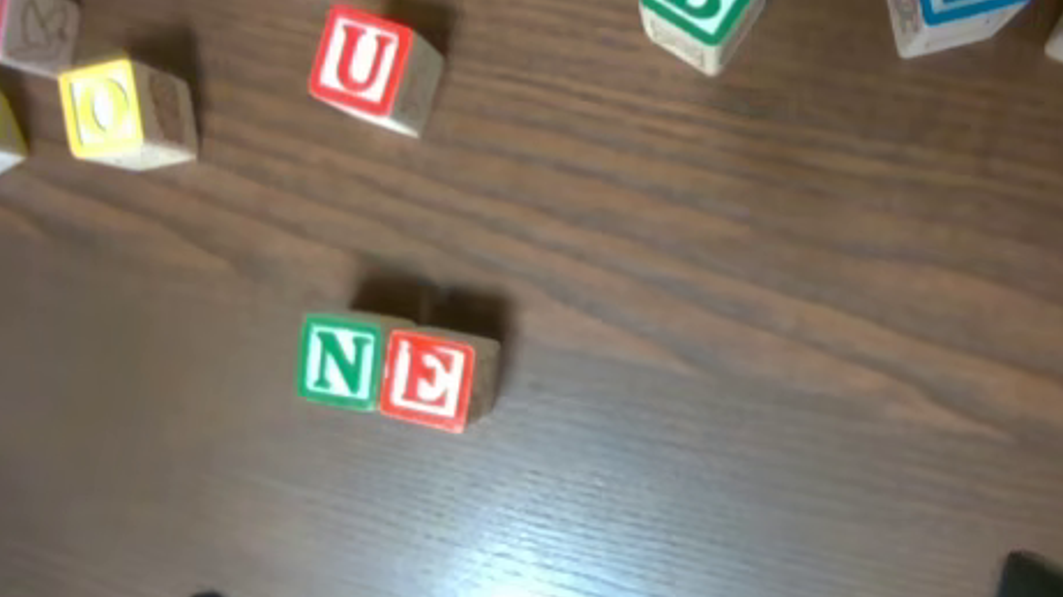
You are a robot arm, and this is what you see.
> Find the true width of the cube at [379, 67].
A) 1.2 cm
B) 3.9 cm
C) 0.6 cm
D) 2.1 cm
B) 3.9 cm
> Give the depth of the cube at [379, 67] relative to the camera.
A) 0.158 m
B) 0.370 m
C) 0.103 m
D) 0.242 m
D) 0.242 m
